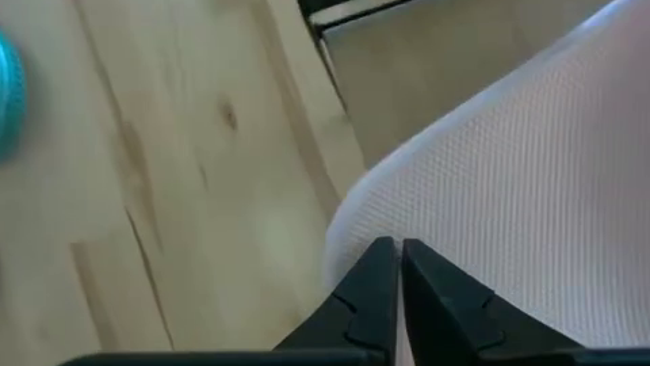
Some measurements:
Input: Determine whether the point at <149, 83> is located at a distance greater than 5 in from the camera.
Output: yes
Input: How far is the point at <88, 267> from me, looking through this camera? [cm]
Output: Depth: 29.3 cm.
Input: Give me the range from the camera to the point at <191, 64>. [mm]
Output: The depth is 291 mm.
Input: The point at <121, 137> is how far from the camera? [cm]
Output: That's 29.4 cm.
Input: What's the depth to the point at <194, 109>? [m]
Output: Looks like 0.290 m.
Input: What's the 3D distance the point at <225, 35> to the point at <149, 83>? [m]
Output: About 0.057 m.
